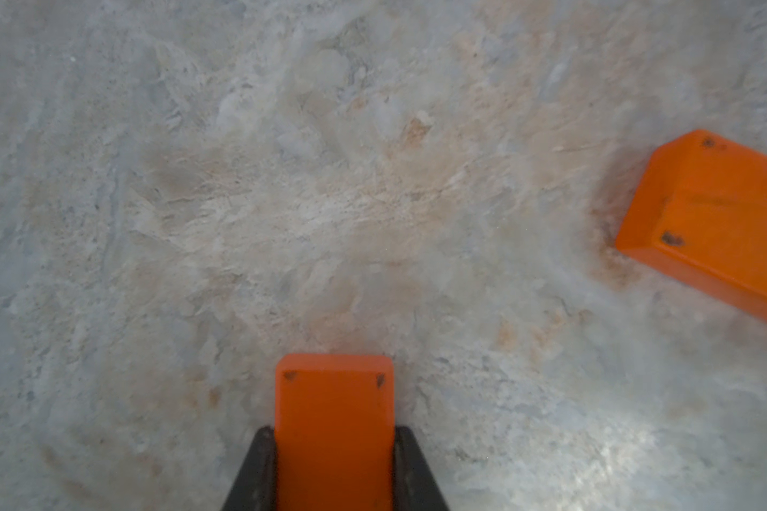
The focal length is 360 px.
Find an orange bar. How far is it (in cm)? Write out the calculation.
Location: (333, 392)
Endpoints: (277, 454), (391, 454)
Span in pixels = 391 - 277 = 114 px
True span ≈ 2.7 cm
Depth = focal length × true span / span in pixels = 360 × 2.7 / 114 = 8.5 cm
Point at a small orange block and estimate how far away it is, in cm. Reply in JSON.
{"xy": [734, 223], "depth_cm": 8.4}
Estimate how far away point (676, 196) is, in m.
0.085
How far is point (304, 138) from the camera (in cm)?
10.9
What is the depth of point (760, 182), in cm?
8.4
